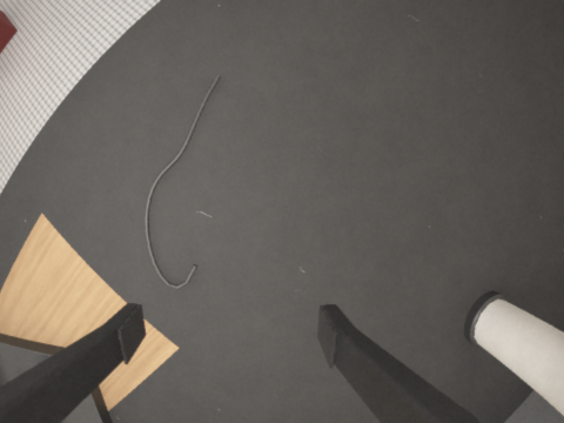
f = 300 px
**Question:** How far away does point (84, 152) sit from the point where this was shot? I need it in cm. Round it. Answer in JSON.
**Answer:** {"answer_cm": 30}

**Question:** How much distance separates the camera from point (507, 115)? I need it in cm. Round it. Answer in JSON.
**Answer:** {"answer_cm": 35}

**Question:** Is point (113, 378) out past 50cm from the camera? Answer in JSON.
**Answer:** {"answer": false}

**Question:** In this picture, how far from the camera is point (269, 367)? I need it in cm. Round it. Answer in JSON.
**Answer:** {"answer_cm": 35}

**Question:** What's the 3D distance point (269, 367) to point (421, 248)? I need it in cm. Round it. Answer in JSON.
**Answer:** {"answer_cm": 25}

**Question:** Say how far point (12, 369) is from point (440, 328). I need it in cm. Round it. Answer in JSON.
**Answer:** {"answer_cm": 70}

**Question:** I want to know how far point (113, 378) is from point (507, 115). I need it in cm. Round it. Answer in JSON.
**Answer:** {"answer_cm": 70}

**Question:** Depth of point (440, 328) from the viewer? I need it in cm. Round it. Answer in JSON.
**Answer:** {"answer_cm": 37}

